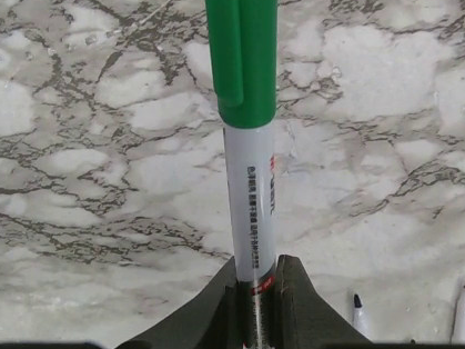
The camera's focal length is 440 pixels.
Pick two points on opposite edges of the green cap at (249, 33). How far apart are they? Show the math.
True span: about 1.0 cm
Edge pixels: (209, 33), (275, 33)
Apparent span = 275 - 209 = 66 px
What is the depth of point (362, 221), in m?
0.212
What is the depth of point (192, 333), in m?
0.082
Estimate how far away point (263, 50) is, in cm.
6.9
